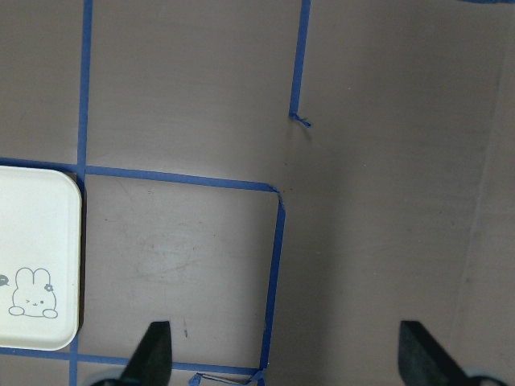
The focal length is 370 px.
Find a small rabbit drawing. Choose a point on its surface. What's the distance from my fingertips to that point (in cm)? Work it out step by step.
Where the fingertips would meet: pixel (288, 328), depth ~ 16.0 cm
Small rabbit drawing: pixel (33, 295), depth ~ 45.8 cm
Ahead = object depth - fingertip depth = 45.8 - 16.0 = 29.8 cm
Right of the fingertips ~ -29.0 cm
Down from the fingertips ~ 6.7 cm
Distance = sqrt(ahead**2 + right**2 + down**2) = sqrt(29.8**2 + (-29.0)**2 + 6.7**2) = 42.1 cm
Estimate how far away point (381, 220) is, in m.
0.458
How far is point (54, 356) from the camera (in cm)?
47.2
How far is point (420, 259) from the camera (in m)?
0.467
